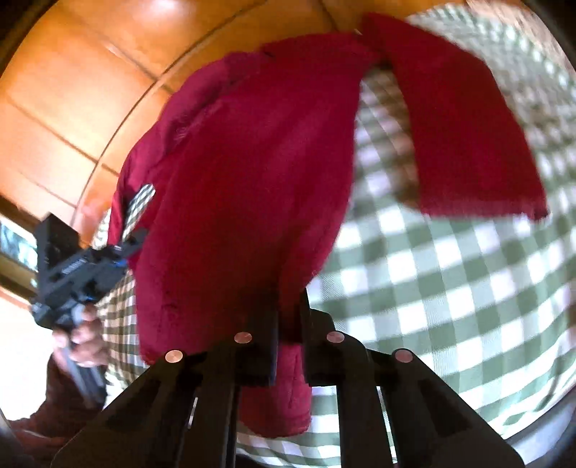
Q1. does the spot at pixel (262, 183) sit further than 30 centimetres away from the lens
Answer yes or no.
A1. no

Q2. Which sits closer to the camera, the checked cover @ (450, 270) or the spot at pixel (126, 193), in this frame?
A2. checked cover @ (450, 270)

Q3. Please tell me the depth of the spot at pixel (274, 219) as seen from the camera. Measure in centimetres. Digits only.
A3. 13

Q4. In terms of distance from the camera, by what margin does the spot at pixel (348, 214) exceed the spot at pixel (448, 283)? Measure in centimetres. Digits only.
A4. 4

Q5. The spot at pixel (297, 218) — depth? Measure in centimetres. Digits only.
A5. 13

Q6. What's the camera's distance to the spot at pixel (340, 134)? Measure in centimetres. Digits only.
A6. 15

